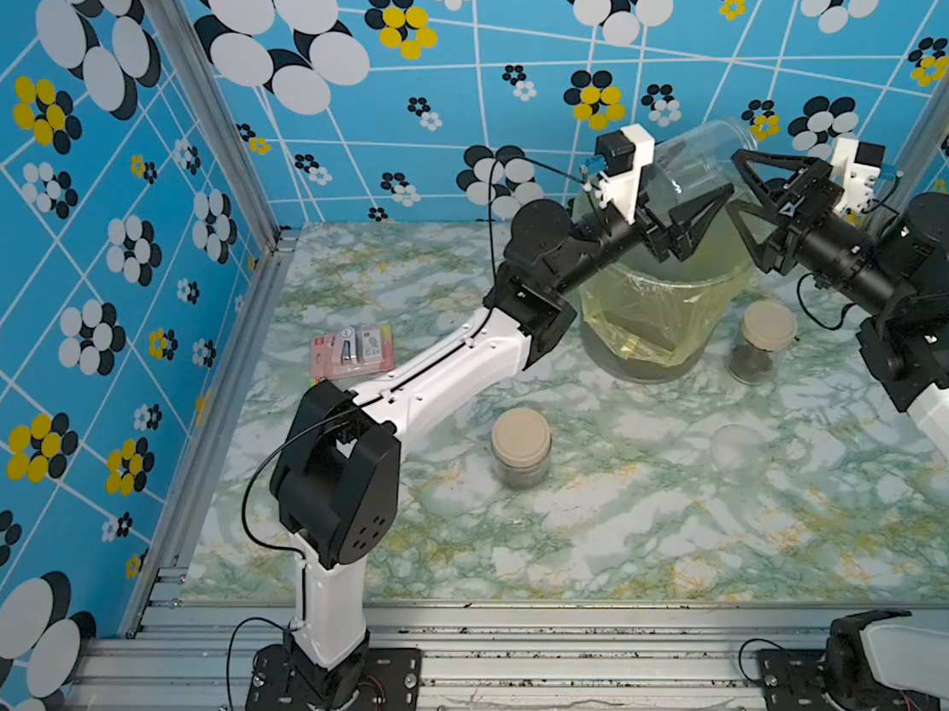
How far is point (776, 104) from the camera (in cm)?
105.3
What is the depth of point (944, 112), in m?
1.014
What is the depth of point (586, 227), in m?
0.640
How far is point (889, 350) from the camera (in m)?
0.530
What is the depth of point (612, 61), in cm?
99.8
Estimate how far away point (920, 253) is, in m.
0.505
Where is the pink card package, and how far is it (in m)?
(354, 351), 1.030 m
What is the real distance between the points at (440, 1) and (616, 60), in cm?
28.3
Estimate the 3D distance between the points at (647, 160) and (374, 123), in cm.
65.2
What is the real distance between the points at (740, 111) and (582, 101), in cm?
27.0
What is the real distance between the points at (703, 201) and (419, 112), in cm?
61.8
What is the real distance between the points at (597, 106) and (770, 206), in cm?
56.0
